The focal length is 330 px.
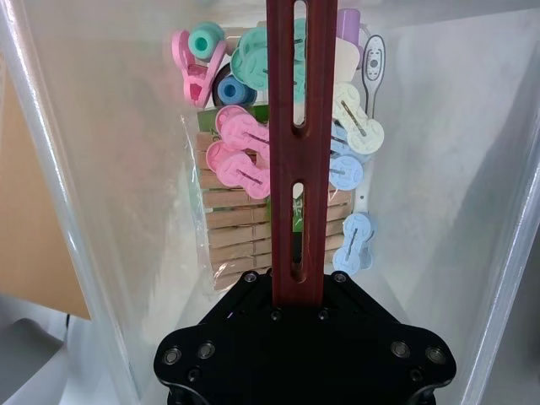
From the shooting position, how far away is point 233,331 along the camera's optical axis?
0.387 feet

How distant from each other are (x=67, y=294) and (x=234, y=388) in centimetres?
46.6

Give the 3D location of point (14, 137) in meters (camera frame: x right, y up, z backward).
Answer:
(-0.313, 0.082, -0.405)

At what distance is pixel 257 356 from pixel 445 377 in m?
0.059

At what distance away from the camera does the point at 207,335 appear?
117 millimetres

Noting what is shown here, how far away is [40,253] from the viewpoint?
453 millimetres

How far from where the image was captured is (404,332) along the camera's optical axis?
115mm

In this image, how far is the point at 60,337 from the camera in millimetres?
542

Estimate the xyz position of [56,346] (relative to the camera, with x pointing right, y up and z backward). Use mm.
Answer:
(-332, -225, -515)

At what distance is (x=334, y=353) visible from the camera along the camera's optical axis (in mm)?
109

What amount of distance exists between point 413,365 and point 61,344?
0.589m

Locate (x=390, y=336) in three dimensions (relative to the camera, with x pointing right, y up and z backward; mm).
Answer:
(42, -46, -114)

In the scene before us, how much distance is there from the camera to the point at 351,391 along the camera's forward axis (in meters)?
0.098

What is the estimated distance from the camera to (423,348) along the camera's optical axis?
0.359 ft

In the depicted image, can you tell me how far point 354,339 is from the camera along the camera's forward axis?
11.3 centimetres

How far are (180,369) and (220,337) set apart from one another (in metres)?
0.016
